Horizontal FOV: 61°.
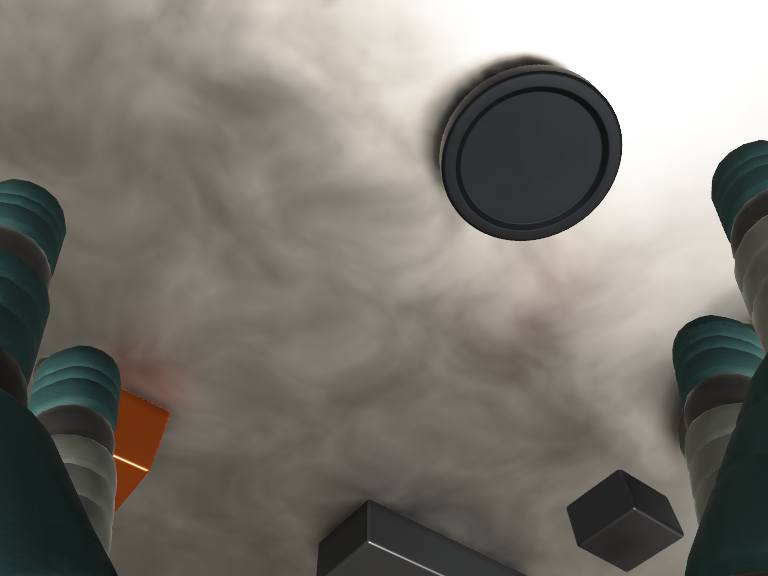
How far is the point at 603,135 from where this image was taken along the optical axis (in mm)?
229

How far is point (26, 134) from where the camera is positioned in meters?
0.245

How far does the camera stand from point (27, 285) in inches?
3.60

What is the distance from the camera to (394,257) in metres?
0.277

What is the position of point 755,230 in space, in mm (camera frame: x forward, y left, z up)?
(92, -52, 8)

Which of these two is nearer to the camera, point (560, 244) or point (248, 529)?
point (560, 244)

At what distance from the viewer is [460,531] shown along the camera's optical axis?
1.240 ft

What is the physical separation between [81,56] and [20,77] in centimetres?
2.4

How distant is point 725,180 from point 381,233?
6.71 inches

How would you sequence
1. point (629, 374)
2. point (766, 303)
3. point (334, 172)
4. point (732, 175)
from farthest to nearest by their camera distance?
point (629, 374) > point (334, 172) > point (732, 175) > point (766, 303)

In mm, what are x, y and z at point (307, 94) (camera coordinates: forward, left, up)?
(238, 28, 70)

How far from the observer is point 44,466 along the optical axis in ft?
0.198

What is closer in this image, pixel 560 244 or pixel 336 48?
pixel 336 48

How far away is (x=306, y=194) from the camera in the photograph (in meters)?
0.260

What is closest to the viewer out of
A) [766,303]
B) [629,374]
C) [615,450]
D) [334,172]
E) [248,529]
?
[766,303]

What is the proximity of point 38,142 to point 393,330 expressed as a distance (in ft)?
0.531

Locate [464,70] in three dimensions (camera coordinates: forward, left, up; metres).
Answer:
(0.234, -0.029, 0.078)

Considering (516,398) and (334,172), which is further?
(516,398)

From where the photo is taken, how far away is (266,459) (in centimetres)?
34.3

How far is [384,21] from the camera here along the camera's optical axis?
22.5 cm

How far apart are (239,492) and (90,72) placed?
8.92 inches

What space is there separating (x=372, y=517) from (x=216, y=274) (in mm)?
161

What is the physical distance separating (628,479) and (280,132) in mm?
208
